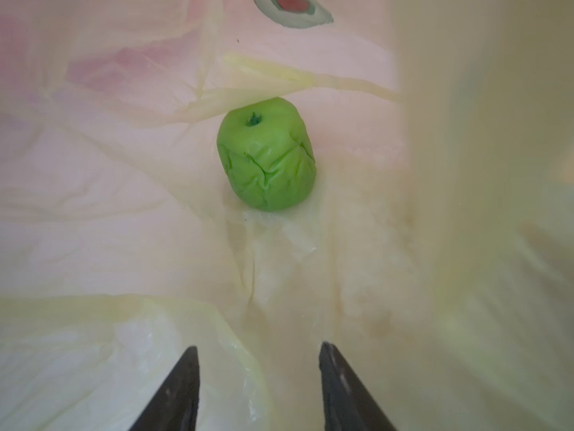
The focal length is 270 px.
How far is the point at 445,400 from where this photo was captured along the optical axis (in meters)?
0.15

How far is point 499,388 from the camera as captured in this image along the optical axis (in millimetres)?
158

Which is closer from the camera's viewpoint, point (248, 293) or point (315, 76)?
point (248, 293)

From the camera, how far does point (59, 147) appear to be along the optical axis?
265 millimetres

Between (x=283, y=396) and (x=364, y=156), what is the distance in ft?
0.59

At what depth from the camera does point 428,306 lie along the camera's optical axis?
179 millimetres

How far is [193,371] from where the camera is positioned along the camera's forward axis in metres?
0.09

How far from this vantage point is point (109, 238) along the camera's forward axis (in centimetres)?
21.2

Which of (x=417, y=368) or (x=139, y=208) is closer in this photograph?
(x=417, y=368)

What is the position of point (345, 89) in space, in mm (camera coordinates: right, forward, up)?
(59, 288, 123)

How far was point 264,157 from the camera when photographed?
18.0cm

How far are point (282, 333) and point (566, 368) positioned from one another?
0.494 feet

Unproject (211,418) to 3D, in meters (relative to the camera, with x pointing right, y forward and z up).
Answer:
(-0.044, 0.151, -0.108)

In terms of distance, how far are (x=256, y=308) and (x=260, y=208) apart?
0.222 ft

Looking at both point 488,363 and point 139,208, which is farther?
point 139,208

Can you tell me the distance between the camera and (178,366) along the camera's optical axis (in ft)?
0.26

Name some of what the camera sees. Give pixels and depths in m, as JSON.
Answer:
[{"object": "green fruit", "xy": [266, 155], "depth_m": 0.180}]

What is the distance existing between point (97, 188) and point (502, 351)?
1.068ft
